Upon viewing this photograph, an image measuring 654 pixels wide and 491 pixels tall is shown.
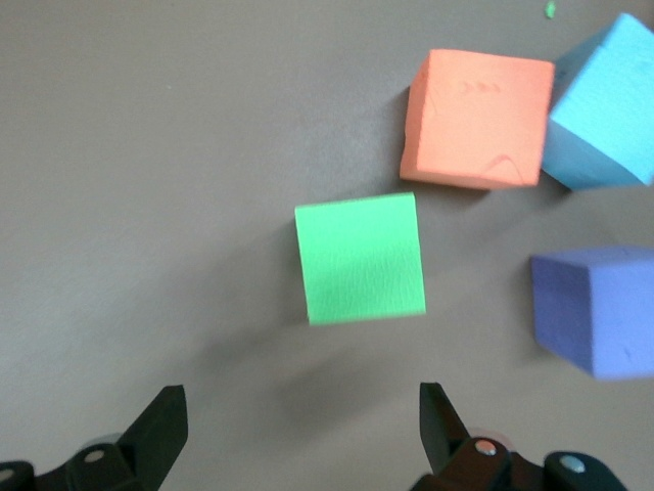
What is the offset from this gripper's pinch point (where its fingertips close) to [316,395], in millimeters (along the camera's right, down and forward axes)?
(2, 40, 102)

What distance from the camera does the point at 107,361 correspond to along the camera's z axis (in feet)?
0.87

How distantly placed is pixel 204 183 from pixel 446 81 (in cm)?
15.6

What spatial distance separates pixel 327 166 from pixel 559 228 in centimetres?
15.7

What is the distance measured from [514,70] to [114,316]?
0.917 feet

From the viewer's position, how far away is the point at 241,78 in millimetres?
249

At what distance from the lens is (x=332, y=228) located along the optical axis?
197 millimetres

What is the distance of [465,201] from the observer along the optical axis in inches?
10.07

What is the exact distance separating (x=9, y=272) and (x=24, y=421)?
4.07 inches

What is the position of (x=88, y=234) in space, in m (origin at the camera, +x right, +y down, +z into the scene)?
(-0.159, -0.008, 0.258)

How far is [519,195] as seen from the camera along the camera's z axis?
256 millimetres

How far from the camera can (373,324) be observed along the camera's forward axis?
26.2 centimetres

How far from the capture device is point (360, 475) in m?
0.27

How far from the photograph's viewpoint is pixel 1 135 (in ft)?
0.83

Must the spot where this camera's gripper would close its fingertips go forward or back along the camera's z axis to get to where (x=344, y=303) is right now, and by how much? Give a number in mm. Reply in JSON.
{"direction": "forward", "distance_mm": 37}

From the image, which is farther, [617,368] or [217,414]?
[217,414]

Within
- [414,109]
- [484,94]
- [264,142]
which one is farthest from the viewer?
[264,142]

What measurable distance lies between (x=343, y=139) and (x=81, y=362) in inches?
9.07

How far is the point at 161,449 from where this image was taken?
0.13 metres

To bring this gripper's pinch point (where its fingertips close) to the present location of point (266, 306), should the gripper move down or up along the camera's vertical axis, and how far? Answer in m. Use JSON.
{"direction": "up", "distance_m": 0.021}

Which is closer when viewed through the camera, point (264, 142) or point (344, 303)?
point (344, 303)

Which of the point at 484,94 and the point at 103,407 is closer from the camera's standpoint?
the point at 484,94

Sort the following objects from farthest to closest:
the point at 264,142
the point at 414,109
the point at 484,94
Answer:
1. the point at 264,142
2. the point at 414,109
3. the point at 484,94

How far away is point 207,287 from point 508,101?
0.679ft

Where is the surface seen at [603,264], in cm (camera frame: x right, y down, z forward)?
(14.4, 0.9, 20.7)

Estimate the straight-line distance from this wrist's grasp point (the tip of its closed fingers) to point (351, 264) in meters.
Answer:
0.07

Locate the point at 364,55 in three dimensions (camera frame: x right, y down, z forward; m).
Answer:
(0.022, -0.120, 0.248)
